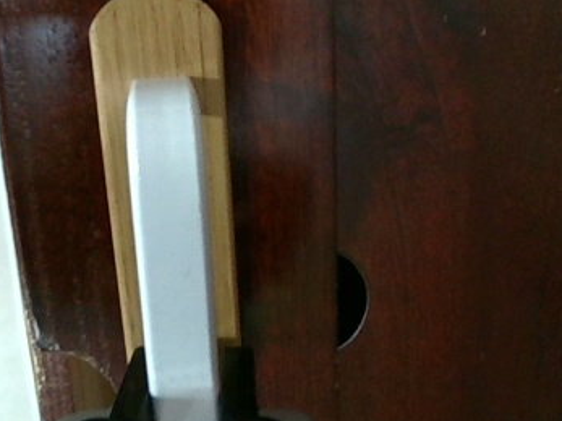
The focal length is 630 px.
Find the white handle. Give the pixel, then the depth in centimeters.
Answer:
[177, 271], 12.5 centimeters

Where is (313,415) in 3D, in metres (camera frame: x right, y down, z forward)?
(0.008, 0.055, 0.176)

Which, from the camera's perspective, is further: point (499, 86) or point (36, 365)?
point (499, 86)

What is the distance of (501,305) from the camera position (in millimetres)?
237

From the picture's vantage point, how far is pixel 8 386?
8.66 inches

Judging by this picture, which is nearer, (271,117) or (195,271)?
(195,271)

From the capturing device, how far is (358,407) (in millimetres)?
242

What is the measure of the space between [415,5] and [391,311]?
10.6cm

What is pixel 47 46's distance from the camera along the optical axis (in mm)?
137

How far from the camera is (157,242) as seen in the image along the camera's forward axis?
123mm

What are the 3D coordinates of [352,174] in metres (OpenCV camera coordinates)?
(0.023, -0.013, 0.212)

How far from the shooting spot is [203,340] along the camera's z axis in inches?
5.10

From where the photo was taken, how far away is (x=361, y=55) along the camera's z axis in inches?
7.85

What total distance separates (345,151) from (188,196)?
0.318 feet

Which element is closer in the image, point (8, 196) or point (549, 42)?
point (8, 196)

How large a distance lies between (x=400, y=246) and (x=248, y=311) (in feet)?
0.256

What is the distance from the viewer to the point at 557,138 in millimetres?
220

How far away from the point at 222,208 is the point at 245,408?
44mm
